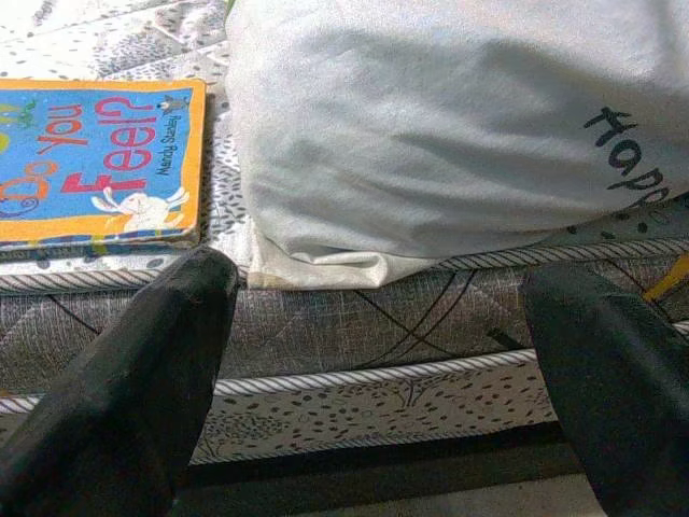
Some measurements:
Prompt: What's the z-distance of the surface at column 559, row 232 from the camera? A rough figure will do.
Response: Around 24 cm.

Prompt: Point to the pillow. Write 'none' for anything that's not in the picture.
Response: column 452, row 120

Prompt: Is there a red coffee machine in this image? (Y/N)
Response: N

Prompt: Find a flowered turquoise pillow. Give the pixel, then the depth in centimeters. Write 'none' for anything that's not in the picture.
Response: none

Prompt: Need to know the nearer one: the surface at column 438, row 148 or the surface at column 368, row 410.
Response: The surface at column 438, row 148 is closest.

